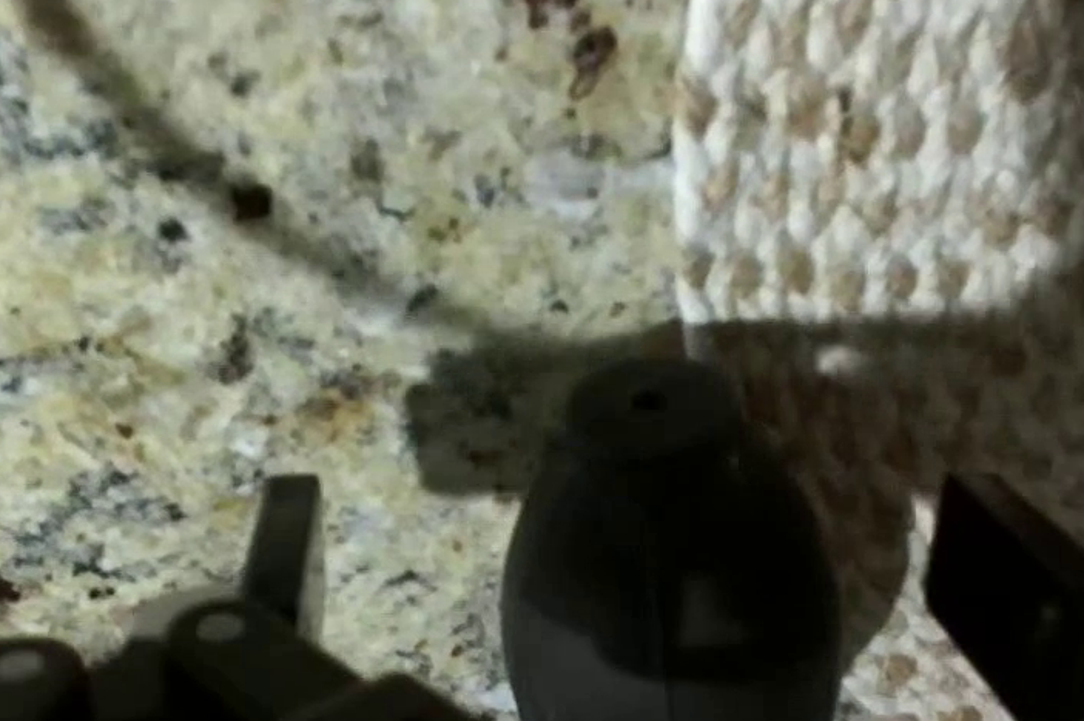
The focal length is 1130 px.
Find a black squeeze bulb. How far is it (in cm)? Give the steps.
Pixel: (665, 626)
Opposite edges: (504, 567), (825, 554)
Span in the image = √((825 − 504)² + (567 − 554)²) = 321 px
True span ≈ 4.6 cm
Depth = focal length × true span ÷ span in the image = 1130 × 4.6 ÷ 321 = 16.2 cm
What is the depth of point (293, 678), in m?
0.106
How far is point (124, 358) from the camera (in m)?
0.173
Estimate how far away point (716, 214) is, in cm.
16.8
